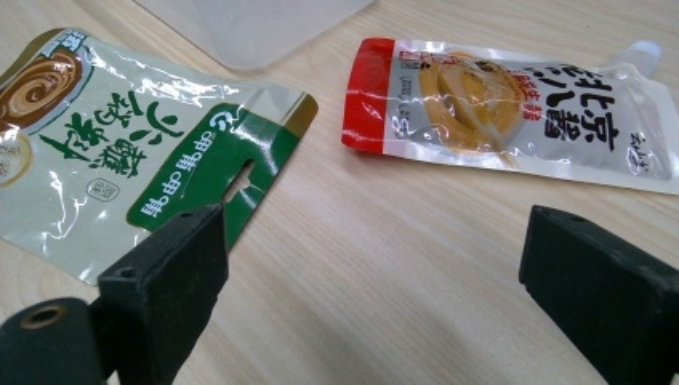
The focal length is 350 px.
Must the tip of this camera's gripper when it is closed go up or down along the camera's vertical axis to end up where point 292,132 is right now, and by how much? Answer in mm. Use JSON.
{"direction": "up", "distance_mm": 39}

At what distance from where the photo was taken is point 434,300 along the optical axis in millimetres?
133

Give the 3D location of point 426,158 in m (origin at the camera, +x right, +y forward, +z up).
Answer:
(0.041, 0.162, 0.017)

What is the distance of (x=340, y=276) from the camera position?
0.455 ft

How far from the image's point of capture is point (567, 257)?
0.076 metres

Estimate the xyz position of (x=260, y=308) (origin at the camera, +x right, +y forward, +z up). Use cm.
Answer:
(-3.0, 13.2, -4.4)

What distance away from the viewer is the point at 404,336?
0.126 m

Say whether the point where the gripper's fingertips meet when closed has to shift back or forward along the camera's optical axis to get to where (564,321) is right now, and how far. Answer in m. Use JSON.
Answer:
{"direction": "back", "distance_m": 0.034}

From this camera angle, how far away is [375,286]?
0.136 meters

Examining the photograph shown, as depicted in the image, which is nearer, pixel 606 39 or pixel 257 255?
pixel 257 255

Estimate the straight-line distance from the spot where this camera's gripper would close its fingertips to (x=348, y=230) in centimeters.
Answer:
3.8

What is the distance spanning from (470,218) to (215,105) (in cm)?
13.7

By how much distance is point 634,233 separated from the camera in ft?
0.481

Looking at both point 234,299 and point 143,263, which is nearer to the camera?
point 143,263

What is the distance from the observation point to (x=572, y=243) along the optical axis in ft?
0.245

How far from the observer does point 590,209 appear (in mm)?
153

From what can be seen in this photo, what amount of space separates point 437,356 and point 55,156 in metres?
0.189

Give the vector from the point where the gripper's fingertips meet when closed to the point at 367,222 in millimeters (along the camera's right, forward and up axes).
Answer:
(4, 39, -4)

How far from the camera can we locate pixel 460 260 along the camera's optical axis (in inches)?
5.56

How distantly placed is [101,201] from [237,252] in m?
0.067

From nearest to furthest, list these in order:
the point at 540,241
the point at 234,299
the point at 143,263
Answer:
1. the point at 143,263
2. the point at 540,241
3. the point at 234,299

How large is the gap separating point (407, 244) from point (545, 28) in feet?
0.621

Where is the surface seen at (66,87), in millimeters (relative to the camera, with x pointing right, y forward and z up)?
(-141, 179, 55)

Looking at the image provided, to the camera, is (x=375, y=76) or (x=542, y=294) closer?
(x=542, y=294)

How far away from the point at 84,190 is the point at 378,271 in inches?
5.37

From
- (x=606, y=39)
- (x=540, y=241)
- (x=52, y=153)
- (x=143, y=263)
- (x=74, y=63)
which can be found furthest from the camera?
(x=606, y=39)

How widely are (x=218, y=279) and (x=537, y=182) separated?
5.75 inches
